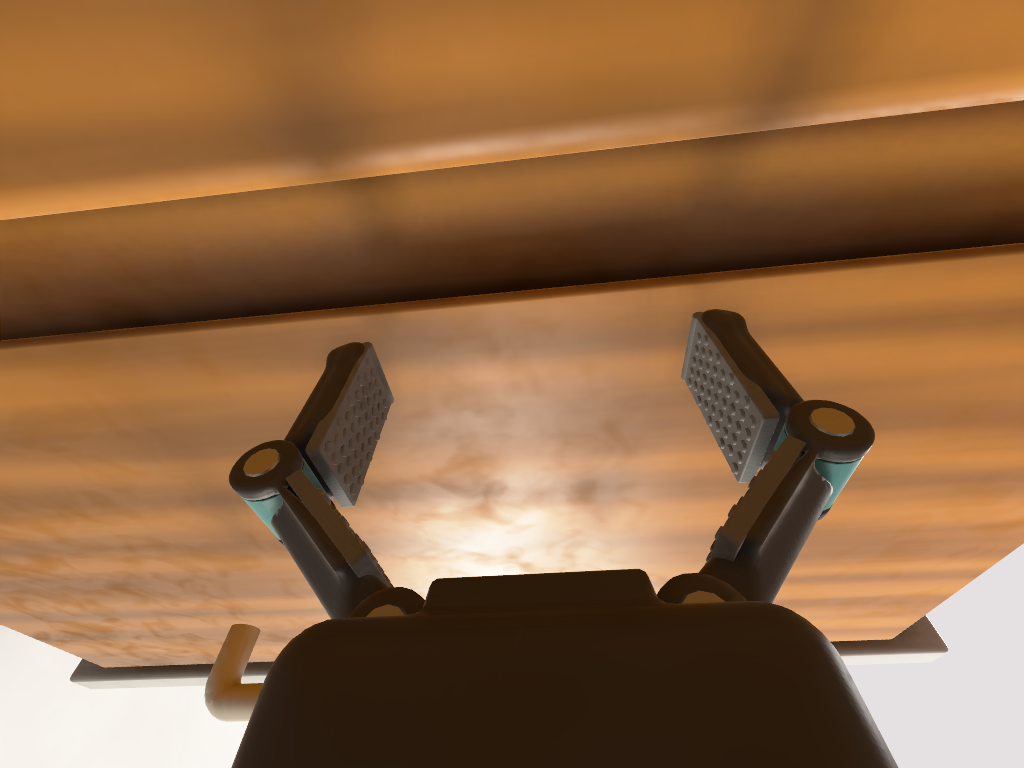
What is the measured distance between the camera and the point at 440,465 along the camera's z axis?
0.20m

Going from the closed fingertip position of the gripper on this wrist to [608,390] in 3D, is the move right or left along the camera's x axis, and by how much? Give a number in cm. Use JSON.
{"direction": "right", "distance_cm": 3.3}

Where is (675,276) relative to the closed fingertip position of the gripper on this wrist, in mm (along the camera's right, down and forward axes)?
(48, -27, 4)

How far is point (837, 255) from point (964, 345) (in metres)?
0.06

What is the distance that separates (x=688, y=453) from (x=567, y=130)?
0.15 metres

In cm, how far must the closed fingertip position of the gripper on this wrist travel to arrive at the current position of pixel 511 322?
1.9

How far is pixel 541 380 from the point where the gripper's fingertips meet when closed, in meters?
0.03

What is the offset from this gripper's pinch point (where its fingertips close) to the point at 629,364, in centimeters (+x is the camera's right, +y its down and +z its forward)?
(3.9, 0.1, 2.5)

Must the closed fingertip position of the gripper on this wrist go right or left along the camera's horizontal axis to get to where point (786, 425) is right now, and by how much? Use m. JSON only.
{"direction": "right", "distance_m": 0.052}

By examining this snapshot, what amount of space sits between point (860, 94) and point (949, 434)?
0.17 metres

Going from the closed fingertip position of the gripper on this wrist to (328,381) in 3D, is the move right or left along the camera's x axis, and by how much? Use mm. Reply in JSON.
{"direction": "left", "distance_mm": 57}

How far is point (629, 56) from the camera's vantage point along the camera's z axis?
9.6 cm

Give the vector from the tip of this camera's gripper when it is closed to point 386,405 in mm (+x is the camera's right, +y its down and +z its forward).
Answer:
(-47, 16, 2)

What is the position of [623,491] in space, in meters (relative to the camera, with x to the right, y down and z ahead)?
(0.057, 0.055, 0.216)

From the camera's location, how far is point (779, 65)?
0.10 m

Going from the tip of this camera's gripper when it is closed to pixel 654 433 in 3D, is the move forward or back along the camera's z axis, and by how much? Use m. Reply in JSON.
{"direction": "forward", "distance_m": 0.051}

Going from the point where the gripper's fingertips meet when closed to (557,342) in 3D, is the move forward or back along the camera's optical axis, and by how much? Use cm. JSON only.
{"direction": "forward", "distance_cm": 1.8}

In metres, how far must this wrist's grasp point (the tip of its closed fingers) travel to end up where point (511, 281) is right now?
0.04

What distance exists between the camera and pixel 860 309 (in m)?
0.14

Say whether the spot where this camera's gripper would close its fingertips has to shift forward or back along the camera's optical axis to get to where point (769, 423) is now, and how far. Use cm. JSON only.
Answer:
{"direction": "back", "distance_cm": 4.4}
